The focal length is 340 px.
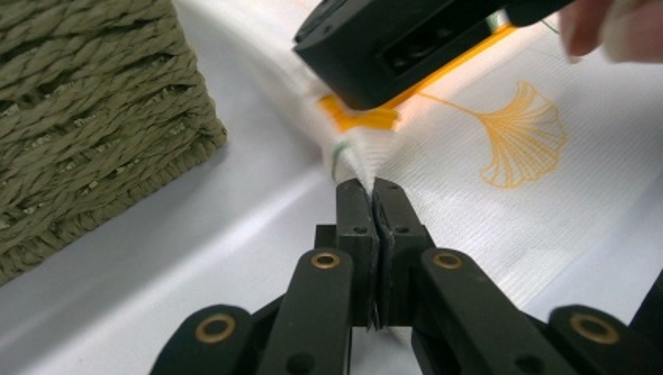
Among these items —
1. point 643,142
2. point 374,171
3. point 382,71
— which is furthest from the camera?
point 643,142

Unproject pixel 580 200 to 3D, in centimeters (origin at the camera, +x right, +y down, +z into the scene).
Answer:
(8.9, 0.5, 12.0)

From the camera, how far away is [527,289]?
0.344 ft

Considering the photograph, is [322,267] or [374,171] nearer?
[322,267]

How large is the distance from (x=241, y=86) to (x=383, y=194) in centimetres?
8.4

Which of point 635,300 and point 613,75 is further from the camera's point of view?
point 613,75

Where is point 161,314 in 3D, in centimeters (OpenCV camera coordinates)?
(-5.0, 3.7, 9.9)

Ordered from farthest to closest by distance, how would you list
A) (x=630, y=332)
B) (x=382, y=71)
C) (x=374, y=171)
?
1. (x=374, y=171)
2. (x=382, y=71)
3. (x=630, y=332)

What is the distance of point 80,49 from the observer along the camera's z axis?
7.2 centimetres

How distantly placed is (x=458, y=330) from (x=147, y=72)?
8.9cm

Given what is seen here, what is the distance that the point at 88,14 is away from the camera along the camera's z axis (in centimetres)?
6.8

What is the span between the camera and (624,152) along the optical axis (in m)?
0.131

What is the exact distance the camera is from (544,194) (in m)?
0.120

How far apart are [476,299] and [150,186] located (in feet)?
0.334

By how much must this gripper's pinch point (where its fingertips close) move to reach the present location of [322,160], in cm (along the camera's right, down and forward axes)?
(-1.3, -1.8, 1.0)

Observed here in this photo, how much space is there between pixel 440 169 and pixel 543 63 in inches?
3.13

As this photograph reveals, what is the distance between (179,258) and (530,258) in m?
0.113

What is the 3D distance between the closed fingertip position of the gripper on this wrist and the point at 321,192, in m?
0.015

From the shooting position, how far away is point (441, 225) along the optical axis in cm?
10.7

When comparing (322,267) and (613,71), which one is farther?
(613,71)

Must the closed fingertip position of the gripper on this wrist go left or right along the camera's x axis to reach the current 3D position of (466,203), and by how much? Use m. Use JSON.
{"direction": "right", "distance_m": 0.037}

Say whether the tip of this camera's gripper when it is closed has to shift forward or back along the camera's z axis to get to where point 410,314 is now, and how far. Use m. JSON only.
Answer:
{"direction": "back", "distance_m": 0.042}

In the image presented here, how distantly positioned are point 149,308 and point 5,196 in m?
0.046

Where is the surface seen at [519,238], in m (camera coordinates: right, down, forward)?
(0.063, 0.017, 0.112)

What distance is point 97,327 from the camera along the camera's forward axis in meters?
0.097

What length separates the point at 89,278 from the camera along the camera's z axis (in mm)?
102

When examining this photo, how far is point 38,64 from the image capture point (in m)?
0.068
